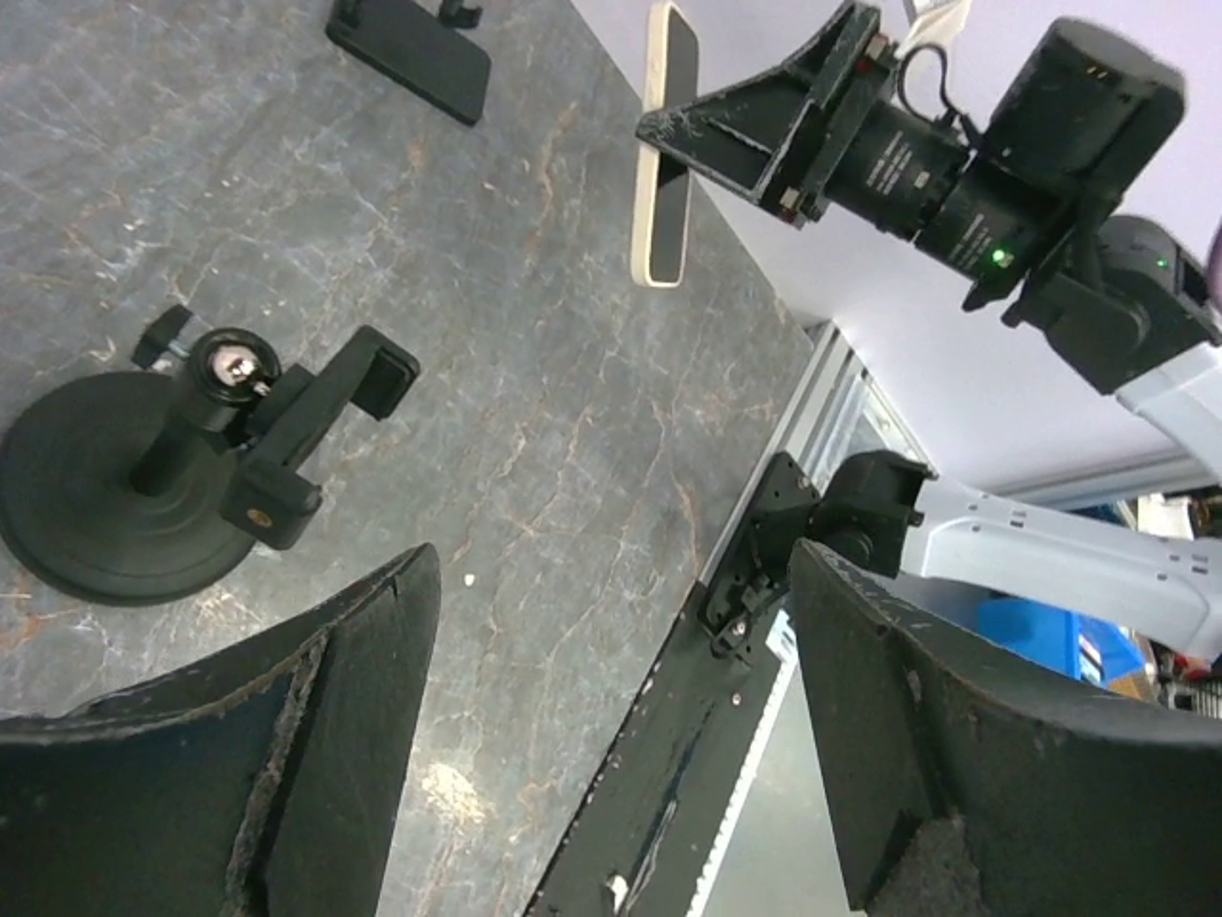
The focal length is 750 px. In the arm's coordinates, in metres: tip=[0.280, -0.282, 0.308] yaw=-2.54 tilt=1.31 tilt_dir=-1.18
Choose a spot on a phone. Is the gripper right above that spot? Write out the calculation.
Phone: at (673, 52)
Where the gripper would land: (247, 665)
Offset right in the picture ≈ 0.130 m
Offset up in the picture ≈ 0.333 m
Picture right, in the arm's axes = (cos(yaw), sin(yaw)) = (cos(-2.54), sin(-2.54)) = (-0.824, -0.566)
Picture up, in the arm's axes = (-sin(yaw), cos(yaw)) = (0.566, -0.824)
Move = offset right · picture right + offset up · picture up = 0.130 · (-0.824, -0.566) + 0.333 · (0.566, -0.824) = (0.081, -0.348) m
Target = tip + move = (0.280, -0.282) + (0.081, -0.348) = (0.361, -0.630) m
Length of the move = √(0.081² + (-0.348)²) = 0.357 m
Lined up (within 0.02 m)? 0.357 ≥ 0.02, so no
